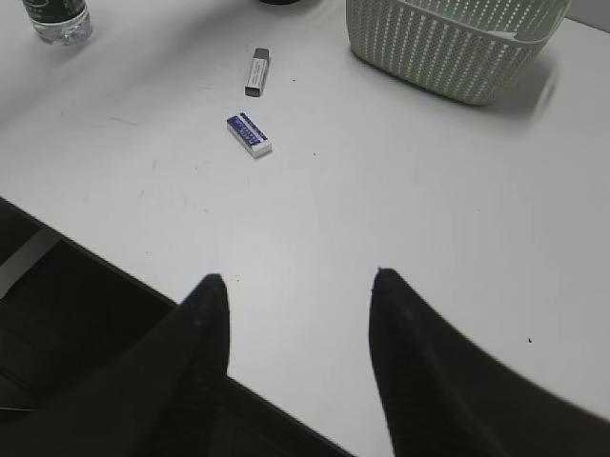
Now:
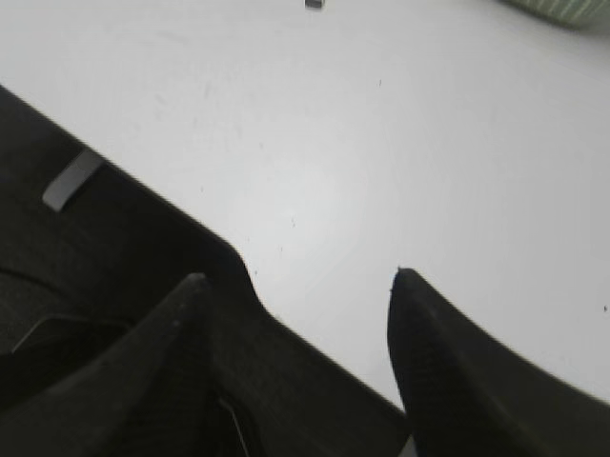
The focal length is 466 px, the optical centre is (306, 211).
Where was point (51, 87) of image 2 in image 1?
[5, 166]
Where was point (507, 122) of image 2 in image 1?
[427, 185]
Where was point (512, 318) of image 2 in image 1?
hidden
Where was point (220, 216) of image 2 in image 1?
[168, 279]
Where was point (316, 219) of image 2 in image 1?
[260, 277]
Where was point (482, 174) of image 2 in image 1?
[409, 231]
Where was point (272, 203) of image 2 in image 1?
[218, 264]
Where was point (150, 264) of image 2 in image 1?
[98, 350]
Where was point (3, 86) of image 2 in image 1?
out of view
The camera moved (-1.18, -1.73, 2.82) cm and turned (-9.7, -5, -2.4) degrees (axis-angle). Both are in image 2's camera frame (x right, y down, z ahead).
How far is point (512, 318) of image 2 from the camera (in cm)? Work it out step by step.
Same point in image 1: hidden, so can't triangulate
Depth ≈ 31.4 cm
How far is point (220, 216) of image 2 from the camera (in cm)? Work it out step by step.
Same point in image 1: (168, 279)
Lens distortion: small
Corrected for the turn = (168, 279) rotated by (9.7, 5, 2.4) degrees = (211, 194)
Shift in y = 194 - 216 = -22 px
Pixels from centre = 194 - 211 = -17 px
Depth = (focal length × move down - pixels from centre × move ahead) / shift = (466 × (-1.73) - (-17) × 2.82) / (-22) = (-806.18 - (-47.94)) / (-22) = -758.24 / (-22) = 34.5 cm
